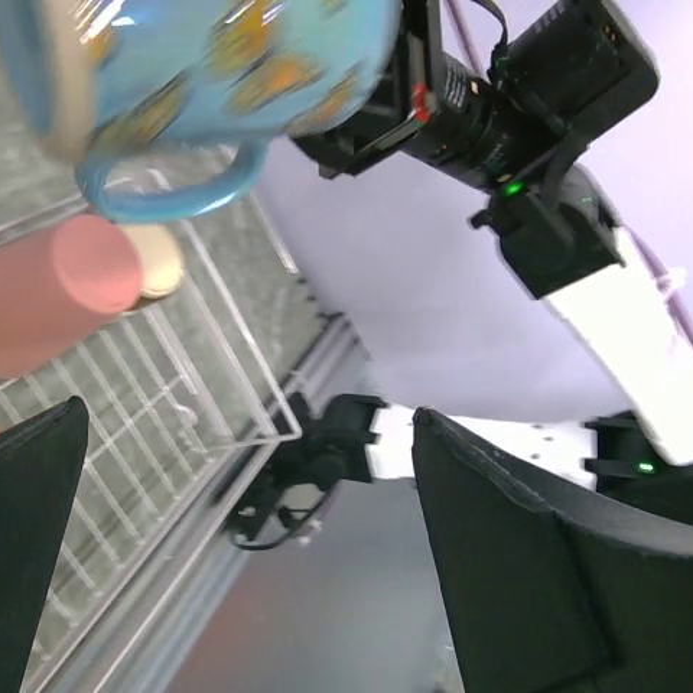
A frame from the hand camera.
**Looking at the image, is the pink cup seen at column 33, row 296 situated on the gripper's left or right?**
Left

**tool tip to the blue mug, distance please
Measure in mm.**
101 millimeters

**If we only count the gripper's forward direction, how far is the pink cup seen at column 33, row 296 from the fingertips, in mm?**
142 millimeters

